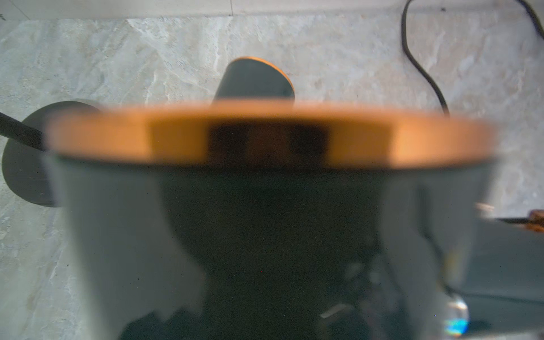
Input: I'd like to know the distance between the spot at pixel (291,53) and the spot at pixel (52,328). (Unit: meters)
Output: 0.364 m
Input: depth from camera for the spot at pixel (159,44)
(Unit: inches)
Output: 9.6 in
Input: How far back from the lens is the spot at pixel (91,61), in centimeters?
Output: 23.8 cm
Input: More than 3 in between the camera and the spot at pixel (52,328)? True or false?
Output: true
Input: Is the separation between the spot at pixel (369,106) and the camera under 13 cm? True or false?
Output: false
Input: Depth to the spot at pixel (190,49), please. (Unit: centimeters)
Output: 24.4 cm
